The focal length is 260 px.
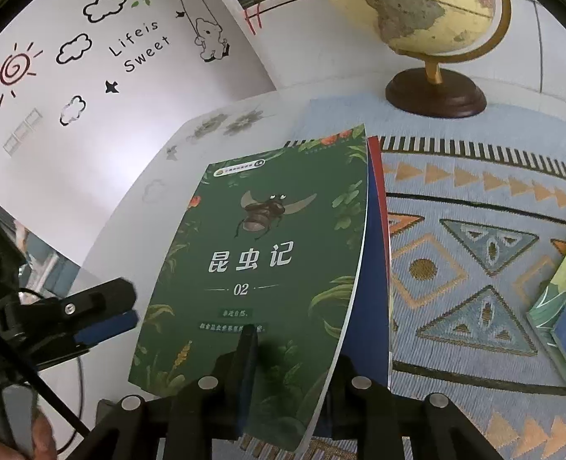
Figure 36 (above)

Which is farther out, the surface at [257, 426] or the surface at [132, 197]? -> the surface at [132, 197]
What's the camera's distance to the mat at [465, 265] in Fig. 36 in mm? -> 135 mm
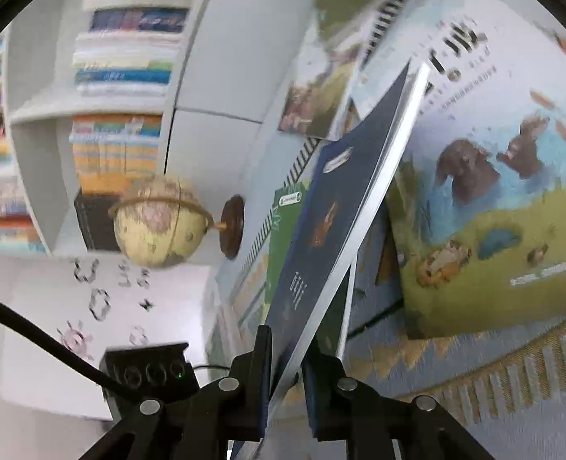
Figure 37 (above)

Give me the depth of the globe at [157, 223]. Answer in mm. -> 397 mm
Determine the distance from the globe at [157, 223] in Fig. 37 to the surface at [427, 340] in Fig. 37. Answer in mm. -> 410 mm
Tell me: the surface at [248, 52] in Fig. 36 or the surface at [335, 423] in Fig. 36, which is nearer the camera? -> the surface at [335, 423] in Fig. 36
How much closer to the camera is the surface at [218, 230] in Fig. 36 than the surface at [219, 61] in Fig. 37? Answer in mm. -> 168 mm
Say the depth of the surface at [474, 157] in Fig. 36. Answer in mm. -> 181 mm
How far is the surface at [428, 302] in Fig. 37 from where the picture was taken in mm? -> 125 mm
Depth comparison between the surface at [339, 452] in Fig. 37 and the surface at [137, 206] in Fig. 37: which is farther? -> the surface at [137, 206] in Fig. 37
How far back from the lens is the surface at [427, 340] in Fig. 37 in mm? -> 122 mm
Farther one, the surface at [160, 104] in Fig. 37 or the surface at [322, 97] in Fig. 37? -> the surface at [160, 104] in Fig. 37
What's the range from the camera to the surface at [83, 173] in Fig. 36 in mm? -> 987 mm
